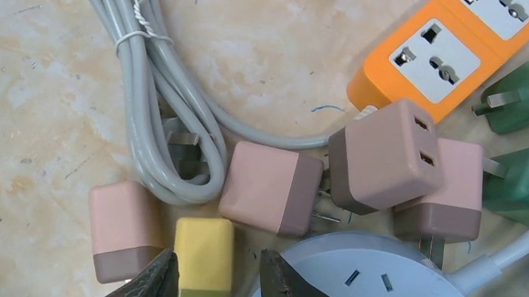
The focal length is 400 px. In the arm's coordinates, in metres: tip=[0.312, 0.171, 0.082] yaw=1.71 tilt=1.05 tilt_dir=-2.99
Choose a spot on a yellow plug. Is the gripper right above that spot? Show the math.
Yellow plug: pixel (203, 235)
Going straight down, the gripper lands at: (224, 258)
Offset right in the image: about -0.010 m
Offset up in the image: about 0.010 m
Image right, in the arm's axes = (cos(yaw), sin(yaw)) = (cos(1.71), sin(1.71)) = (-0.139, 0.990)
Image up, in the arm's axes = (-sin(yaw), cos(yaw)) = (-0.990, -0.139)
Move = offset right * image right + offset up * image up = -0.010 * (-0.139, 0.990) + 0.010 * (-0.990, -0.139) = (-0.009, -0.011) m
New position = tip + move = (0.312, 0.171) + (-0.009, -0.011) = (0.303, 0.160) m
Length of the move = sqrt((-0.009)^2 + (-0.011)^2) = 0.014 m
Lined up (within 0.02 m)? 0.014 < 0.02, so yes
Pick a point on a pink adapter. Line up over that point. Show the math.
Pink adapter: pixel (127, 244)
Going straight down, the gripper lands at: (224, 258)
Offset right in the image: about -0.044 m
Offset up in the image: about 0.006 m
Image right, in the arm's axes = (cos(yaw), sin(yaw)) = (cos(1.71), sin(1.71)) = (-0.139, 0.990)
Image up, in the arm's axes = (-sin(yaw), cos(yaw)) = (-0.990, -0.139)
Move = offset right * image right + offset up * image up = -0.044 * (-0.139, 0.990) + 0.006 * (-0.990, -0.139) = (0.000, -0.044) m
New position = tip + move = (0.312, 0.171) + (0.000, -0.044) = (0.312, 0.127) m
Length of the move = sqrt(0.000^2 + (-0.044)^2) = 0.044 m
Lined up before the move (within 0.02 m)? 0.044 >= 0.02, so no
